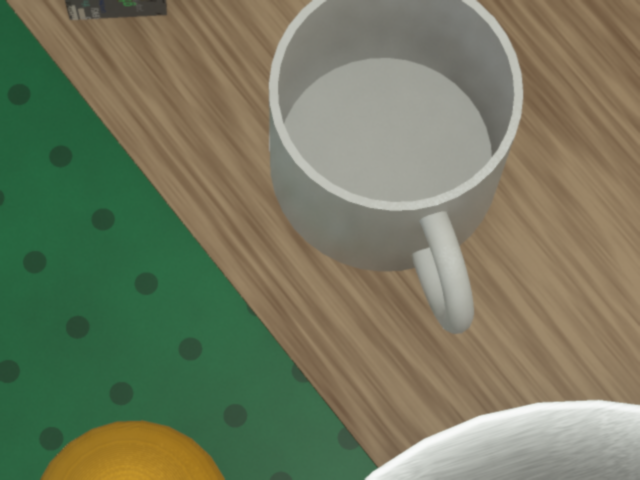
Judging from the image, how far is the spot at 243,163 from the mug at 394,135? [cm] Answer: 5.8
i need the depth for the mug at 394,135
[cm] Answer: 73.3
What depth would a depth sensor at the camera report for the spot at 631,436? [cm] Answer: 68.8
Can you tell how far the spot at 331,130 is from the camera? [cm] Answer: 73.3
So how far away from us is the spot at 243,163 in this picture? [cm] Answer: 73.3
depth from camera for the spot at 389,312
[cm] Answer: 71.8
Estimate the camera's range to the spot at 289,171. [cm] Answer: 67.2
